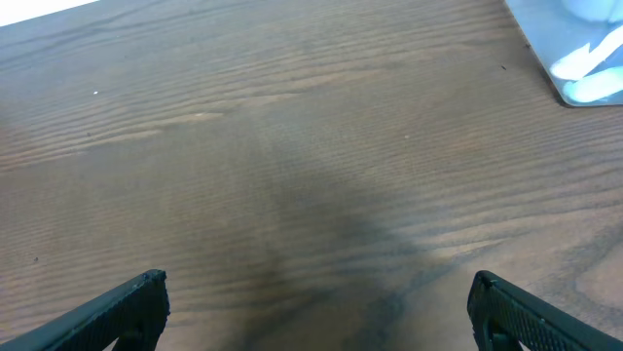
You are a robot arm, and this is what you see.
1. What's the 3D distance the surface at (431,218) to the surface at (90,75)? Tell me briefly.
Roughly 0.415m.
2. Which one's further back, the surface at (153,301) or the surface at (270,220)? Tell me briefly.
The surface at (270,220), I'd say.
3. Checking: how far is the surface at (169,323) from my camera right now? Tell me briefly.
The surface at (169,323) sits about 0.198m away.
4. depth of the surface at (90,75)
Tell me briefly.
Roughly 0.378m from the viewpoint.
5. Is the surface at (407,201) in excess of 0.1m from the lens?
yes
6. Depth to the surface at (456,208), please. Tell me briefly.
About 0.212m.
